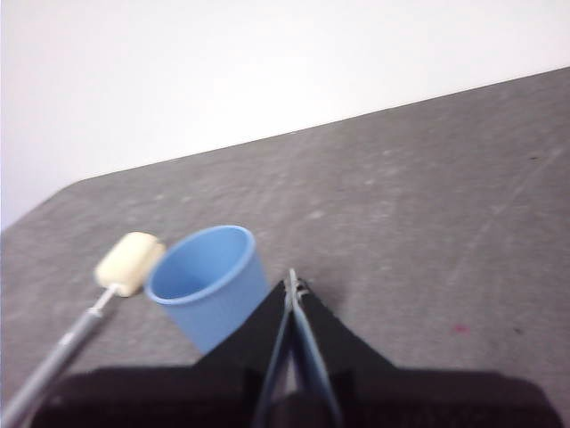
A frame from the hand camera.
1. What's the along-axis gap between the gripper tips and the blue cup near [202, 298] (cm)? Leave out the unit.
10.2
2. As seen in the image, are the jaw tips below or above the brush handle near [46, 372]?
Above
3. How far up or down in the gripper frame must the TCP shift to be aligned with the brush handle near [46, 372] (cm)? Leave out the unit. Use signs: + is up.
-21.2
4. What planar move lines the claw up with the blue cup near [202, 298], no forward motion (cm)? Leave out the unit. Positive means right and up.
[-5.6, -7.0]
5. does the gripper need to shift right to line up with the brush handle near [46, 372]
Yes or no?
No
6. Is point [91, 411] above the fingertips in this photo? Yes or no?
No
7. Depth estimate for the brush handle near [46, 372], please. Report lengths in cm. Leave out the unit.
38.9
